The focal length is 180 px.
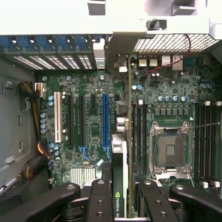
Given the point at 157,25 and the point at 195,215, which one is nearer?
the point at 195,215

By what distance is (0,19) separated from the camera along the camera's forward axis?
0.543 ft

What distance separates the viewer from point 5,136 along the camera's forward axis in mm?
223

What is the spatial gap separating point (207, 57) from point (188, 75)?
4.1 cm

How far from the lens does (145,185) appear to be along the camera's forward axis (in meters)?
0.106

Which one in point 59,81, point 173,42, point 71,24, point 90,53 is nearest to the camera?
point 71,24

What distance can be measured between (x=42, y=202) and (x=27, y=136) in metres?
0.226

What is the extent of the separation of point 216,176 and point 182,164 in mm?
68

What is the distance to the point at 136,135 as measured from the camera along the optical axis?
32.1cm

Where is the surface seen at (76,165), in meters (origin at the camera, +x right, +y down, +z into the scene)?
(-0.060, 0.097, 0.321)

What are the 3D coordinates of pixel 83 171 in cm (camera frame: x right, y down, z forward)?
(-4.8, 10.7, 31.8)

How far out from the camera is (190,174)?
32.6 centimetres

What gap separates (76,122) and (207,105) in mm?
226

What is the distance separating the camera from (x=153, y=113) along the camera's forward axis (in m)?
0.323

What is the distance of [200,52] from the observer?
0.280 meters

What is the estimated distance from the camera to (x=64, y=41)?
0.198 meters

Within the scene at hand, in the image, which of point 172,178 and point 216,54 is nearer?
point 216,54

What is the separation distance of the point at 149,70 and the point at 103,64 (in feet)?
0.291

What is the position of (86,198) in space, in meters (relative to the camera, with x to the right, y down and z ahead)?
(-0.013, 0.047, 0.096)

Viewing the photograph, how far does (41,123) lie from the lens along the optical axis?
315mm

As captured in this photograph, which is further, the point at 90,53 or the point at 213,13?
the point at 213,13

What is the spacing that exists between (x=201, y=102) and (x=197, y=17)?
0.179m

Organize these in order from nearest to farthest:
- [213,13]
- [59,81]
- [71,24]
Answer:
[71,24]
[59,81]
[213,13]
